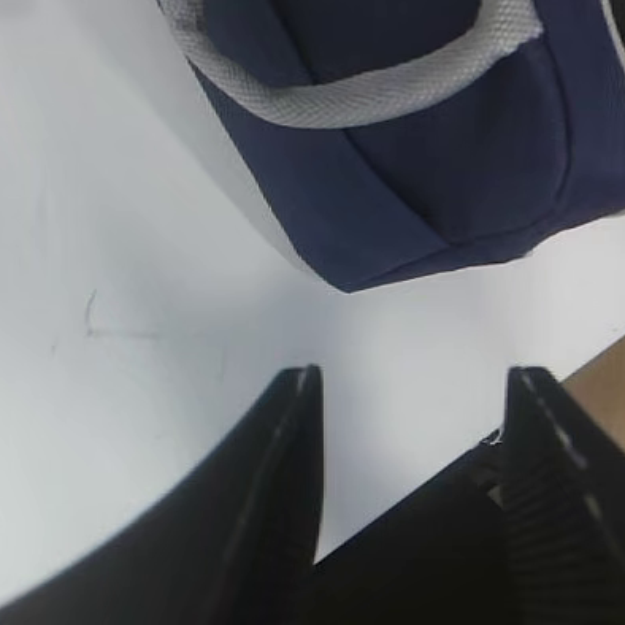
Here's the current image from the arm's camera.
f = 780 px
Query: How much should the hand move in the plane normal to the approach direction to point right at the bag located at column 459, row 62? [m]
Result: right by 0.013 m, up by 0.036 m
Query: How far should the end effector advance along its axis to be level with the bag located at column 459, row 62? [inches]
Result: 4.5 in
